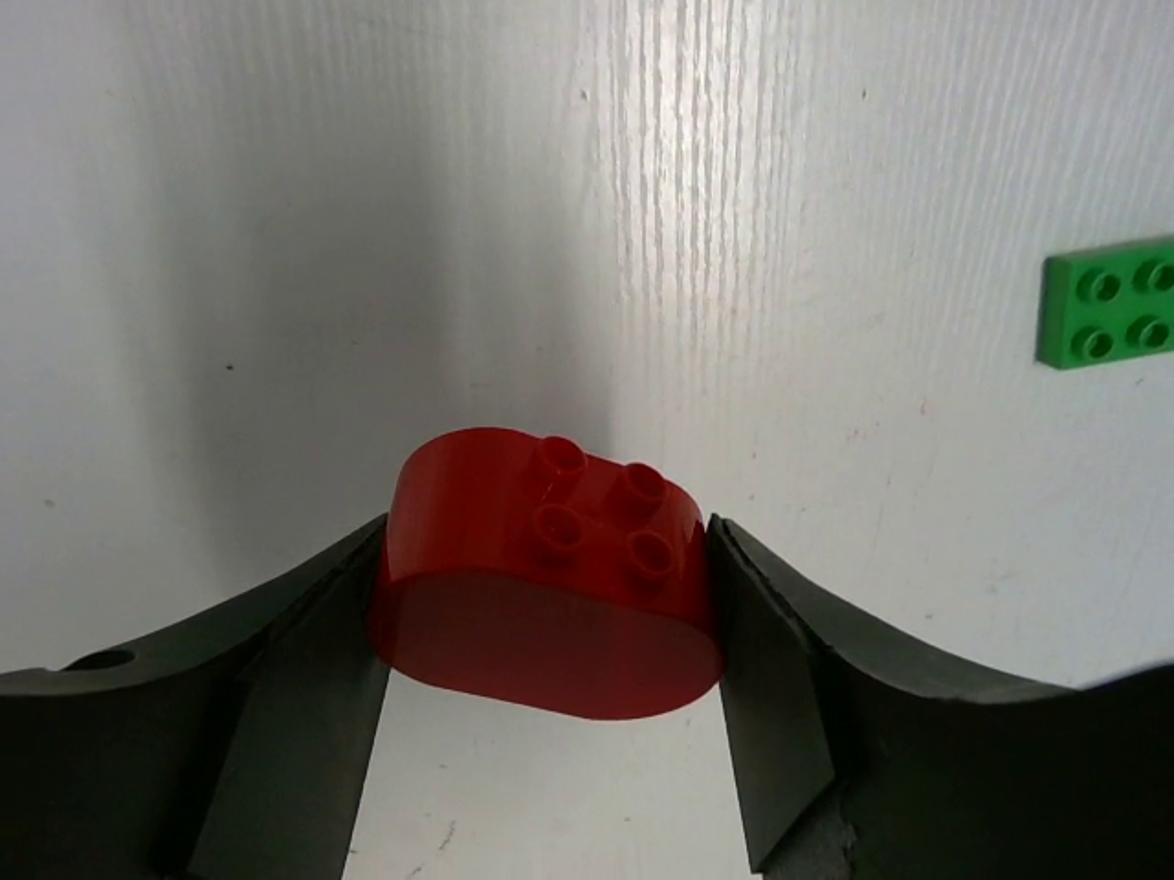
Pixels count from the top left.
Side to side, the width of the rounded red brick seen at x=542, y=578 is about 5.5 cm.
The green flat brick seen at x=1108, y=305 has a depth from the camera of 19.5 cm.
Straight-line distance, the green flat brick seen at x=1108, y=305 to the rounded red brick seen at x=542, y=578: 18.3 cm.
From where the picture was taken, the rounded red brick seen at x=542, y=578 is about 10.8 cm away.
